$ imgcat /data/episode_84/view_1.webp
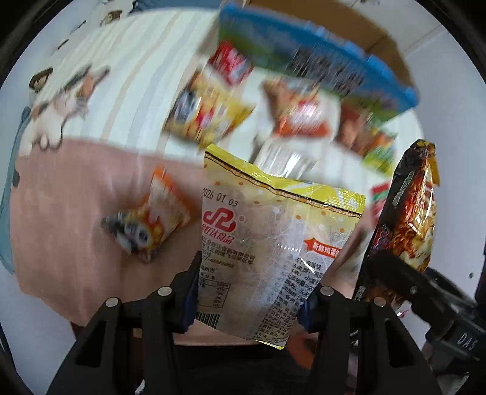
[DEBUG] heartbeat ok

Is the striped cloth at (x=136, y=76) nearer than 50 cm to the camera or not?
Yep
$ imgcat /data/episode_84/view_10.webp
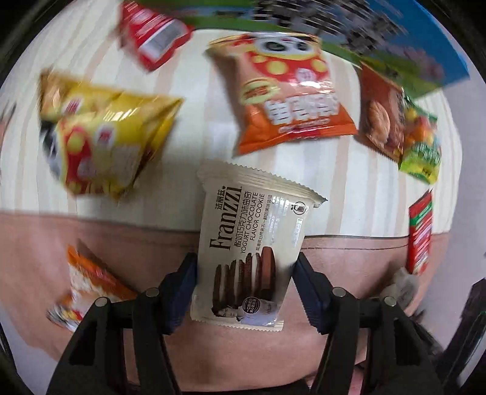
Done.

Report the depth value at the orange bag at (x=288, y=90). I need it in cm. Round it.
11
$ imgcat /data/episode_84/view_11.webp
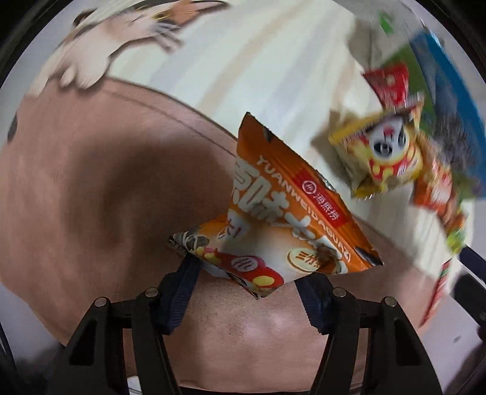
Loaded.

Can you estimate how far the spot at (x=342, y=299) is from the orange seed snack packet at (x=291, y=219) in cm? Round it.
4
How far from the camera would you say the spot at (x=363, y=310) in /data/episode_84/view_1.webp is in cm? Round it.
7
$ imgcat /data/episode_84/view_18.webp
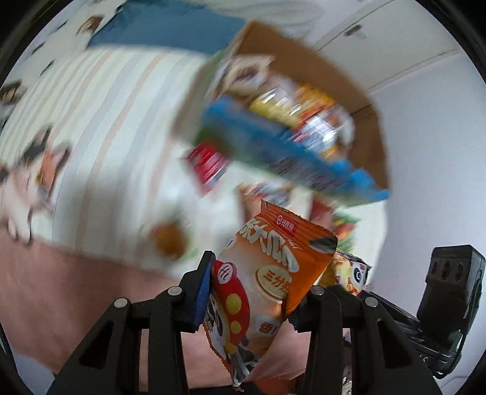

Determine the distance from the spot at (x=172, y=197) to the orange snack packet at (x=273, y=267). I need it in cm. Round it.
13
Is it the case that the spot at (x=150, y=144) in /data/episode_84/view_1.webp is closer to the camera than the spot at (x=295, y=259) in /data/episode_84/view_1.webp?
Nope
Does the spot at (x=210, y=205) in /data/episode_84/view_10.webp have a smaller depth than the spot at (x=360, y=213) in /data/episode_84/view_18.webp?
Yep
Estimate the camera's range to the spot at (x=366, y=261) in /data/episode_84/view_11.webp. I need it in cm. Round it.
6
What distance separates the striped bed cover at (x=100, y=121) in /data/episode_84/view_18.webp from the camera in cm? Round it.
14
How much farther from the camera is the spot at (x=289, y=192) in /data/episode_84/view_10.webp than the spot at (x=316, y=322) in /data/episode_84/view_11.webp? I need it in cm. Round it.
3
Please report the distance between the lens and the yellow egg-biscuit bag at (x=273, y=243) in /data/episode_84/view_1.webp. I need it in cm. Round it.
8
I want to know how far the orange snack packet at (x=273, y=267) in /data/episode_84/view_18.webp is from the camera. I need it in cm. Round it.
8
